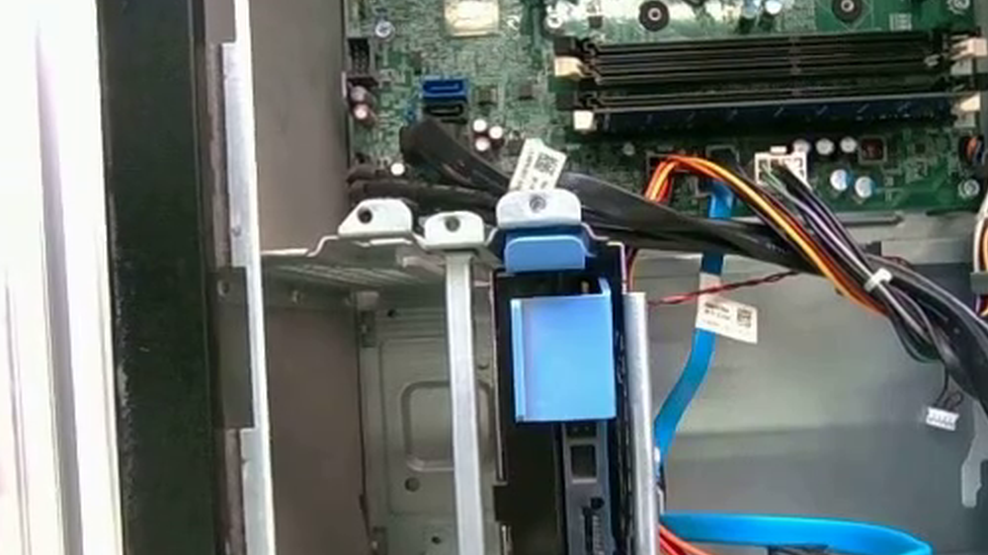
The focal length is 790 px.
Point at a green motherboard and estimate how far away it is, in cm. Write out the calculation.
Position in the image: (439, 4)
Endpoints: (348, 29), (973, 29)
Size in pixels = 973 − 348 = 625 px
True size ≈ 24.0 cm
Depth = focal length × true size / size in pixels = 790 × 24.0 / 625 = 30.3 cm
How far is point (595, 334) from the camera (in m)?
0.164
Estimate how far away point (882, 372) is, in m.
0.321
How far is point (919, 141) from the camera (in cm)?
30.2
